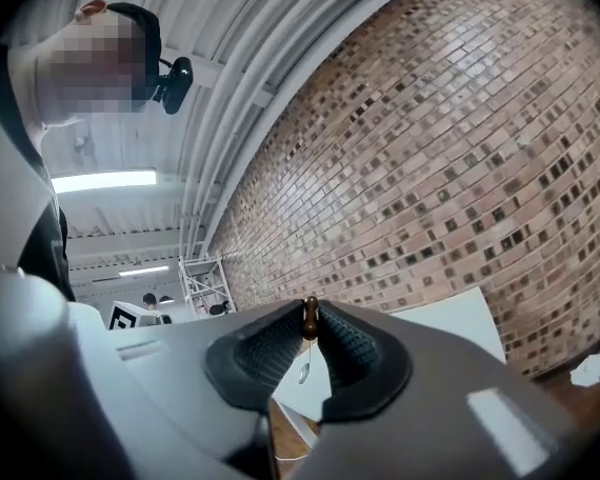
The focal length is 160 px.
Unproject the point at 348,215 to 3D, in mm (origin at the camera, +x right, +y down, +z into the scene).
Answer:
(265, -133, 826)

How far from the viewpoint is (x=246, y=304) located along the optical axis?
2012 mm

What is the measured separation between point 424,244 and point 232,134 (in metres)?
1.725

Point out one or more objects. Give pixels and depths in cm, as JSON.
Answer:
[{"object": "spoon", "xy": [307, 319], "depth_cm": 10.7}]

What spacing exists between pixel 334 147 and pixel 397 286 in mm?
831

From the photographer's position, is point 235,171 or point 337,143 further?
point 235,171

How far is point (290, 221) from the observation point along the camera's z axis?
1.176 m

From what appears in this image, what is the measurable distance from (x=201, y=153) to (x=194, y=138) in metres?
0.335

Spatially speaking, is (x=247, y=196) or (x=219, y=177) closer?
(x=247, y=196)

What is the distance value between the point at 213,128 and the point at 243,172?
55.4cm

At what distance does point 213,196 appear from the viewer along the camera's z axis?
227.5cm

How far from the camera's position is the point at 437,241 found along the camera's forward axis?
53.4 cm

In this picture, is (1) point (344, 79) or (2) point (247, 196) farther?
(2) point (247, 196)

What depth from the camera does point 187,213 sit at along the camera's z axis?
2227 mm

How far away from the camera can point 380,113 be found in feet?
1.936

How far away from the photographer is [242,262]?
1.888m

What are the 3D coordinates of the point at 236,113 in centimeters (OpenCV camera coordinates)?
(-58.6, -109.8, 110.8)

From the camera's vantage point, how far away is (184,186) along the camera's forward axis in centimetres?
203.5
